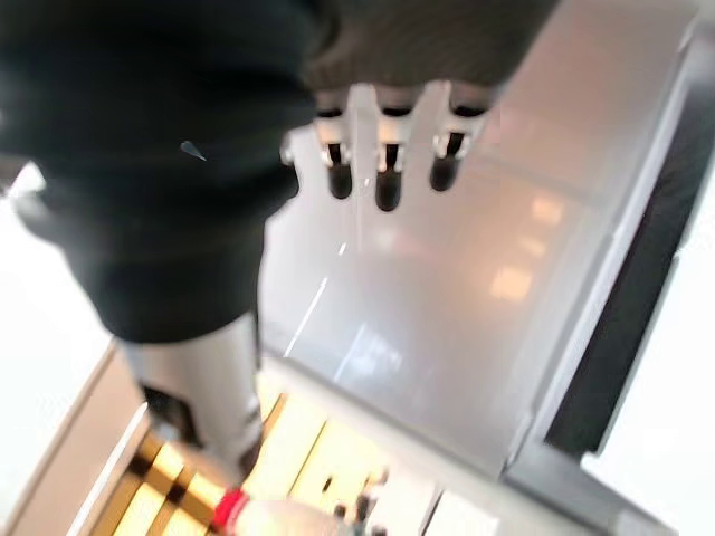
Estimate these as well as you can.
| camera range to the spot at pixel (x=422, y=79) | 0.073 m |
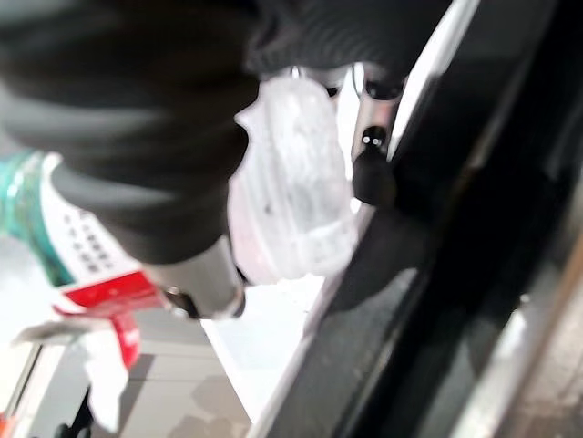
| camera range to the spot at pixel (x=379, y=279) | 0.116 m |
